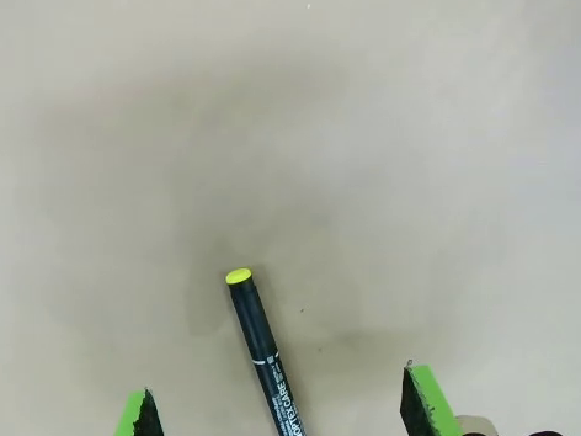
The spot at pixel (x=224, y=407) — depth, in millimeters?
172 millimeters
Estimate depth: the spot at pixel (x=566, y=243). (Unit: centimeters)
15.8 centimeters
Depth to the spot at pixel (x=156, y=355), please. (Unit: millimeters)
166 millimeters
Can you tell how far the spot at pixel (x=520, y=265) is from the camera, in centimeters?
16.0 centimeters
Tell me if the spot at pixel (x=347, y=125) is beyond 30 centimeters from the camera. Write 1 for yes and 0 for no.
0
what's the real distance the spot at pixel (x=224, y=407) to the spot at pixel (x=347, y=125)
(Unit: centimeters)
12.2 centimeters
